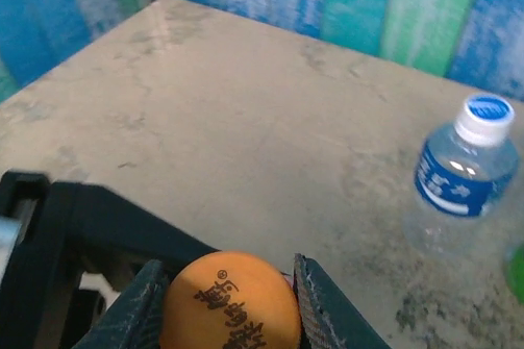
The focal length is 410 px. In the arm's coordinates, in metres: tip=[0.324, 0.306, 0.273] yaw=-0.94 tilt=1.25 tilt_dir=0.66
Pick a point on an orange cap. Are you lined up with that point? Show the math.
Orange cap: at (228, 322)
Spot straight below the gripper: (232, 281)
Offset right in the image ≈ 0.000 m
Offset up in the image ≈ -0.011 m
Image right, in the arm's axes = (cos(yaw), sin(yaw)) = (cos(-0.94), sin(-0.94)) = (0.590, -0.808)
Image up, in the arm's axes = (-sin(yaw), cos(yaw)) = (0.808, 0.590)
Move = offset right × image right + offset up × image up = 0.000 × (0.590, -0.808) + (-0.011) × (0.808, 0.590) = (-0.009, -0.006) m
Target = tip + move = (0.324, 0.306) + (-0.009, -0.006) = (0.315, 0.300) m
Distance to move = √((-0.009)² + (-0.006)²) = 0.011 m
Lined up (within 0.02 m)? 0.011 < 0.02, so yes
